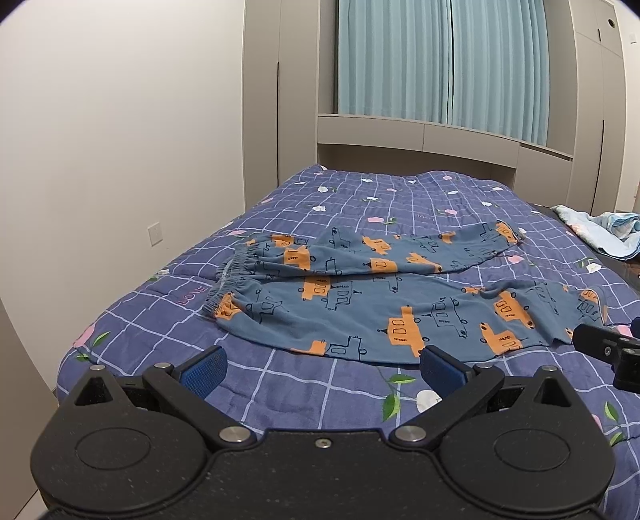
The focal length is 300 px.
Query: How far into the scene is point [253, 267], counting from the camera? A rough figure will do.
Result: 0.48 m.
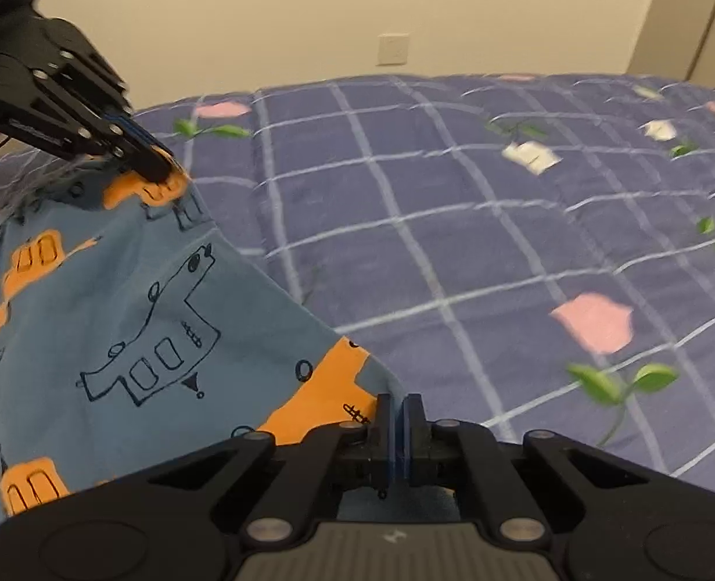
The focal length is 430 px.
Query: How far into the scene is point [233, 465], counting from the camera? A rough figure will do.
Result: 0.07 m.
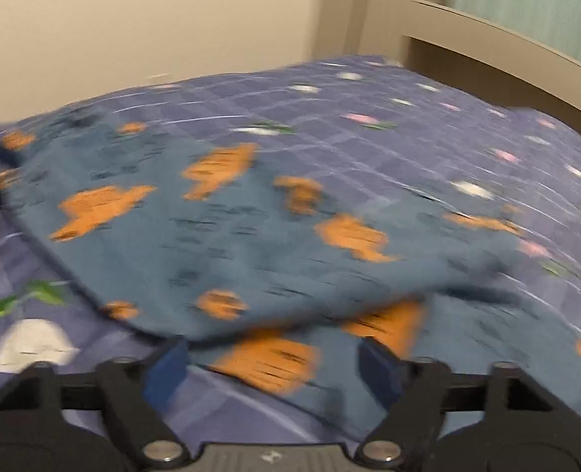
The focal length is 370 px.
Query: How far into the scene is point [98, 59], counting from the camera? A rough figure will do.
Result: 1.15 m.
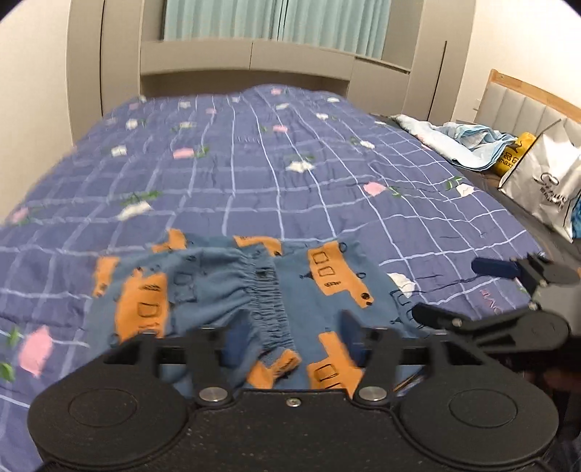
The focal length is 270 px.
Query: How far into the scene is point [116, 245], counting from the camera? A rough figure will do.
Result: 0.27 m.
